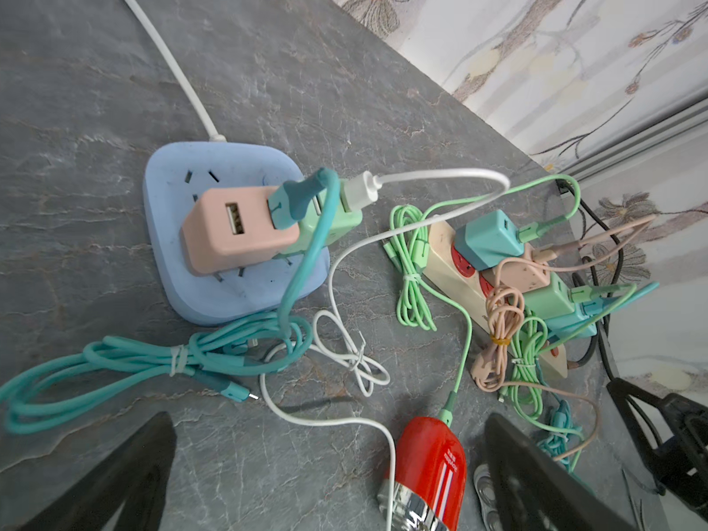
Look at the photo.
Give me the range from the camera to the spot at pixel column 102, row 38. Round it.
17cm
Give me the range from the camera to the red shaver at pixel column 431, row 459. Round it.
20cm
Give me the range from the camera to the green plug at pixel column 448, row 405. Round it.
24cm
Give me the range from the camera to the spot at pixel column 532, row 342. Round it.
31cm
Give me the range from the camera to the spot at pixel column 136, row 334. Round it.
14cm
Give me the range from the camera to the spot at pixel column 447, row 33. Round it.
43cm
